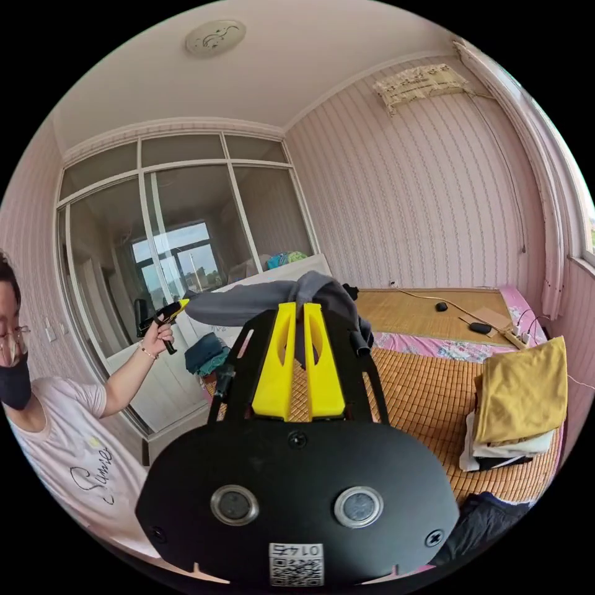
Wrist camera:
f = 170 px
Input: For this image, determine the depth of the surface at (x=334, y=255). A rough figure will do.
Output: 216 centimeters.
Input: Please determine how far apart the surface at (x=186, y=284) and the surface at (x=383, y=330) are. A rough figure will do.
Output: Straight line: 167 centimeters.
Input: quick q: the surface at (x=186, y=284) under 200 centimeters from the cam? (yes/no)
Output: Yes.
